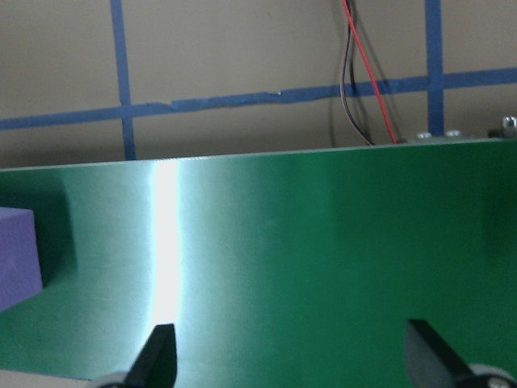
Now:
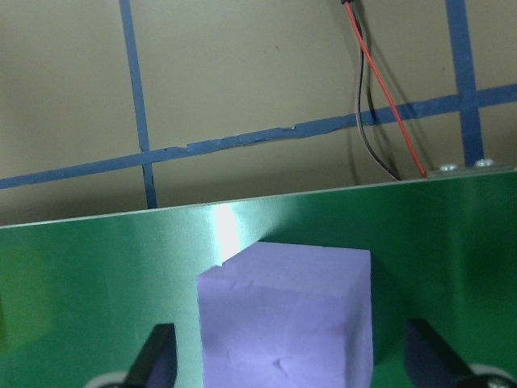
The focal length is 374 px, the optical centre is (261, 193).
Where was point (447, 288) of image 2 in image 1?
[415, 236]
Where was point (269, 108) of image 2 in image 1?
[257, 73]
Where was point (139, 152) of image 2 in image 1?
[119, 105]
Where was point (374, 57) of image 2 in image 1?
[359, 35]
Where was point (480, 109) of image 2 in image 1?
[444, 90]
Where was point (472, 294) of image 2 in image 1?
[433, 241]
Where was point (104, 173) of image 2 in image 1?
[78, 124]
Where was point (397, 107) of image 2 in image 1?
[376, 82]
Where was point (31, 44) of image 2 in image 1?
out of view
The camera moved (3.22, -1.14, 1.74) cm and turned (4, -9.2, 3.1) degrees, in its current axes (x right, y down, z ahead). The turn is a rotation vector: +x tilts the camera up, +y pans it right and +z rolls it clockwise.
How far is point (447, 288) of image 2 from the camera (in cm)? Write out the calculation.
Match in image 1: (415, 236)
Lens distortion: small
Corrected for the turn = (415, 236) rotated by (-4, 9.2, -3.1) degrees = (496, 257)
Parallax in x = 496 - 447 = 49 px
Pixels from centre = 496 - 261 = 235 px
Depth = (focal length * move right - pixels from centre * move ahead) / parallax = (374 * 3.22 - 235 * 1.74) / 49 = (1204.28 - 408.9) / 49 = 795.38 / 49 = 16.2 cm
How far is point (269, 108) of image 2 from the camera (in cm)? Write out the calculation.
Match in image 1: (257, 73)
Lens distortion: small
Corrected for the turn = (257, 73) rotated by (-4, 9.2, -3.1) degrees = (311, 99)
Parallax in x = 311 - 269 = 42 px
Pixels from centre = 311 - 261 = 50 px
Depth = (focal length * move right - pixels from centre * move ahead) / parallax = (374 * 3.22 - 50 * 1.74) / 42 = (1204.28 - 87) / 42 = 1117.28 / 42 = 26.6 cm
